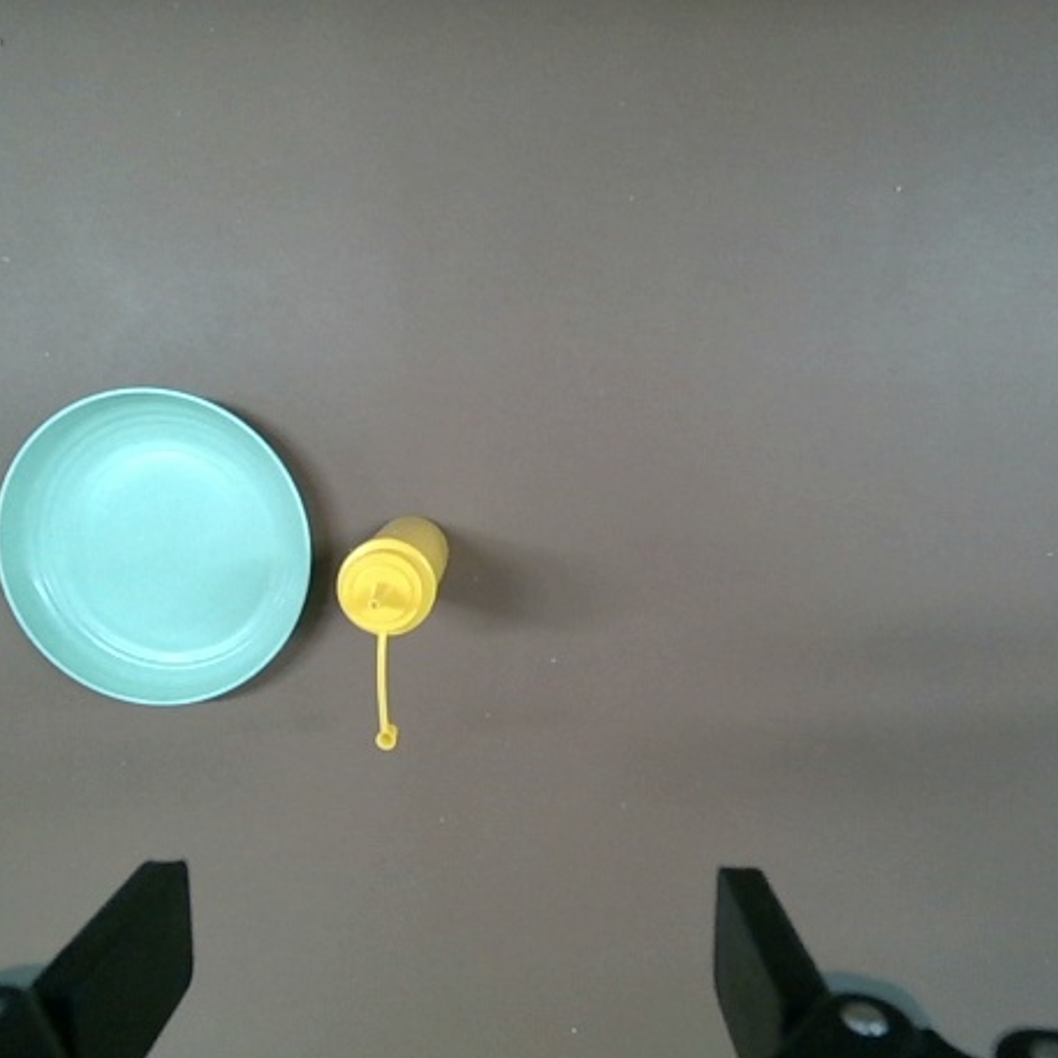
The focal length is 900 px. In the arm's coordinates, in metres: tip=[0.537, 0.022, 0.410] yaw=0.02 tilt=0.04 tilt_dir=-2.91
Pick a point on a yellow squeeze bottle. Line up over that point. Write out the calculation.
Yellow squeeze bottle: at (392, 572)
Going straight down, the gripper lands at: (521, 573)
Offset right in the picture ≈ -0.057 m
Offset up in the picture ≈ 0.022 m
Picture right, in the arm's axes = (cos(yaw), sin(yaw)) = (cos(0.02), sin(0.02)) = (1.000, 0.020)
Picture up, in the arm's axes = (-sin(yaw), cos(yaw)) = (-0.020, 1.000)
Move = offset right × picture right + offset up × picture up = -0.057 × (1.000, 0.020) + 0.022 × (-0.020, 1.000) = (-0.057, 0.021) m
Goal = tip + move = (0.537, 0.022) + (-0.057, 0.021) = (0.480, 0.043) m
Distance to move = √((-0.057)² + 0.021²) = 0.061 m
Lined up to begin with (within 0.02 m)? 0.061 ≥ 0.02, so no
